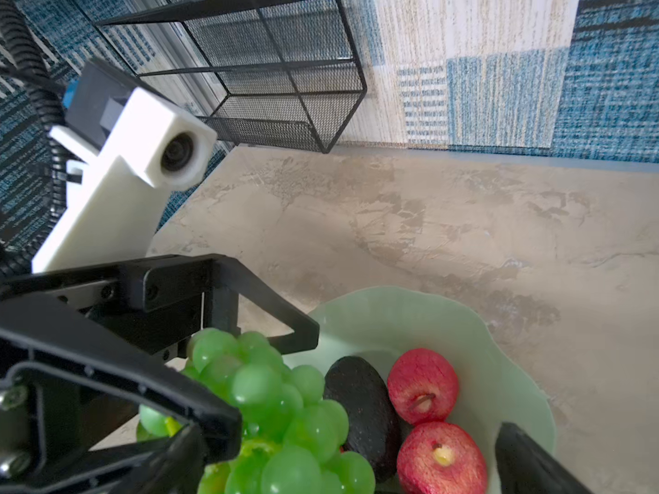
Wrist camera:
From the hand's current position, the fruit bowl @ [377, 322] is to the right.
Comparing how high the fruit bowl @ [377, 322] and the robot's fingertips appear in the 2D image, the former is higher.
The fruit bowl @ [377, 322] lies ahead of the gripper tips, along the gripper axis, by 17.3cm.
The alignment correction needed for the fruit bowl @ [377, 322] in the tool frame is 2.8cm to the right and 8.4cm down.
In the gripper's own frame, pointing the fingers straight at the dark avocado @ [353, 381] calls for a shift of 0.5cm to the right and 9.9cm down.
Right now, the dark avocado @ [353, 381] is 15.6cm from the gripper tips.
